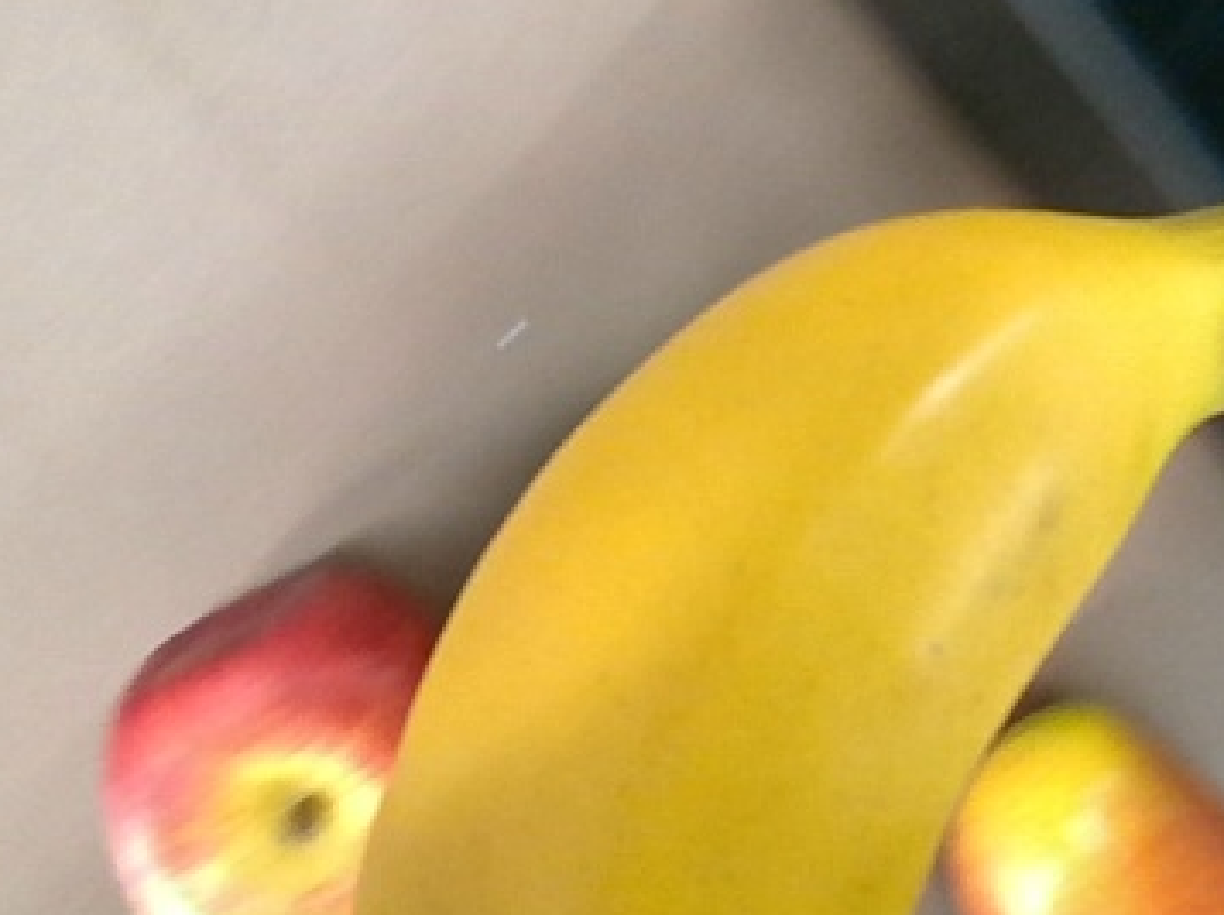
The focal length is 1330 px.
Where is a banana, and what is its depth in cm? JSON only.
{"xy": [732, 656], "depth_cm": 9.1}
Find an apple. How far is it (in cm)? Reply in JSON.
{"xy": [252, 738], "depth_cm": 22.9}
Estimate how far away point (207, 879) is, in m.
0.232
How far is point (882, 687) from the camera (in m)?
0.094
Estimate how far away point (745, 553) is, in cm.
9.4
